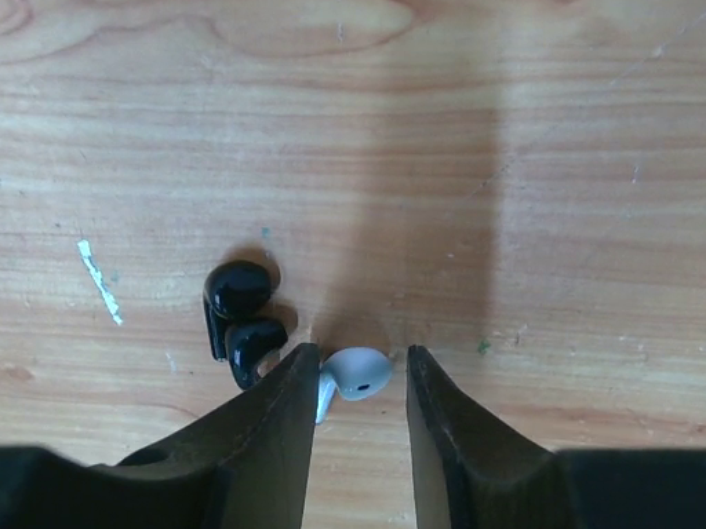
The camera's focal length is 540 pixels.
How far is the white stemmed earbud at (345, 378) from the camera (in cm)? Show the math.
True span ≈ 1.4 cm
Edges: (333, 356), (357, 399)
Span in pixels = √((357 − 333)² + (399 − 356)²) = 49 px
Distance from the camera = focal length × true span / span in pixels = 540 × 1.4 / 49 = 15.4 cm
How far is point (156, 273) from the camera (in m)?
0.15
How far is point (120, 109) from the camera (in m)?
0.13
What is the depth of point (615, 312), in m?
0.14
